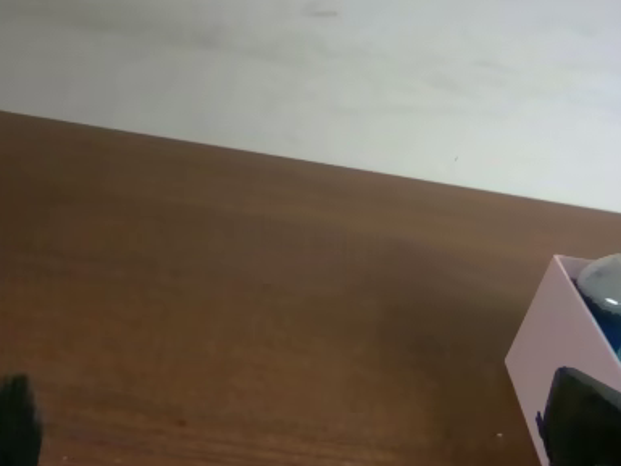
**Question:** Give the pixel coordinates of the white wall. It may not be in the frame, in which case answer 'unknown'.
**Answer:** 342,34

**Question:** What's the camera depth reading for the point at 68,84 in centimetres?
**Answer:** 60.4 cm

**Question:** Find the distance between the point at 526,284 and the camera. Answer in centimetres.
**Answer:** 47.1 cm

